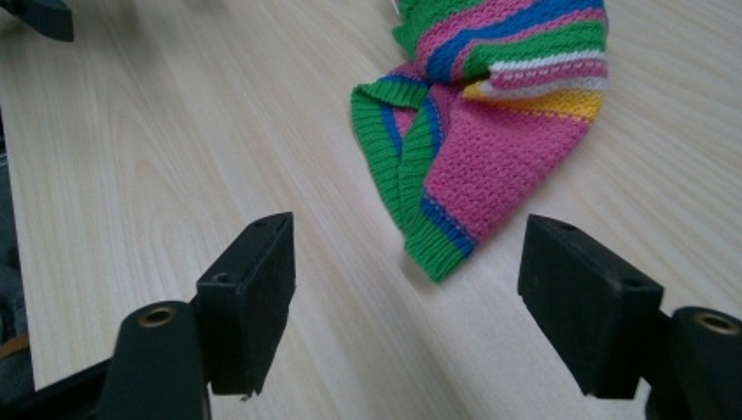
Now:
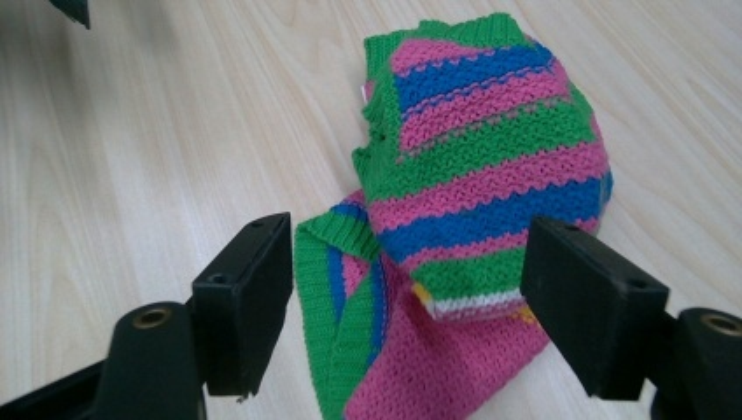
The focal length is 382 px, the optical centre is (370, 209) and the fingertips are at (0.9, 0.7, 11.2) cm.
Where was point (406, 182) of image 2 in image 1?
[448, 2]
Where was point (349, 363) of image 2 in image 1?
[416, 175]
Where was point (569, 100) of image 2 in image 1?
out of view
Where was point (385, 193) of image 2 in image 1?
[432, 20]
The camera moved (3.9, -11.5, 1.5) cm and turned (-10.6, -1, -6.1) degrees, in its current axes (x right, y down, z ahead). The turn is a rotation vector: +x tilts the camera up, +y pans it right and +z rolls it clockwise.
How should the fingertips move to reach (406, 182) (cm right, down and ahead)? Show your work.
In image 1: (448, 2)
Lens distortion: small
Without the rotation = (448, 2) rotated by (10.6, 1, 6.1) degrees = (494, -90)
Parallax in y = -90 − 182 = -272 px
Pixels from centre = -90 − 209 = -299 px
Depth = (focal length × move down − pixels from centre × move ahead) ÷ parallax = (382 × (-11.5) − (-299) × 1.5) ÷ (-272) = (-4393 − (-448.5)) ÷ (-272) = -3944.5 ÷ (-272) = 14.5 cm
Right of the camera = (x − centre x) × depth ÷ focal length = (406 − 370) × 14.5 ÷ 382 = 1.4 cm
Down from the camera = (y − centre y) × depth ÷ focal length = (182 − 209) × 14.5 ÷ 382 = -1.0 cm
From the fingertips = (right, down, depth) − fingertips = (1.4, -1.0, 14.5) − (0.9, 0.7, 11.2) = (0.5, -1.7, 3.3) cm
Between the fingers? no
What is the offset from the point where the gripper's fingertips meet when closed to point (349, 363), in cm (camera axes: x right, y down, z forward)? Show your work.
In image 1: (416, 175)
Lens distortion: small
Without the rotation = (416, 175) rotated by (10.6, 1, 6.1) degrees = (432, 107)
Parallax in y = 107 − 363 = -256 px
Pixels from centre = 107 − 209 = -102 px
Depth = (focal length × move down − pixels from centre × move ahead) ÷ parallax = (382 × (-11.5) − (-102) × 1.5) ÷ (-256) = (-4393 − (-153)) ÷ (-256) = -4240 ÷ (-256) = 16.6 cm
Right of the camera = (x − centre x) × depth ÷ focal length = (349 − 370) × 16.6 ÷ 382 = -0.9 cm
Down from the camera = (y − centre y) × depth ÷ focal length = (363 − 209) × 16.6 ÷ 382 = 6.7 cm
From the fingertips = (right, down, depth) − fingertips = (-0.9, 6.7, 16.6) − (0.9, 0.7, 11.2) = (-1.8, 6.0, 5.4) cm
Between the fingers? no
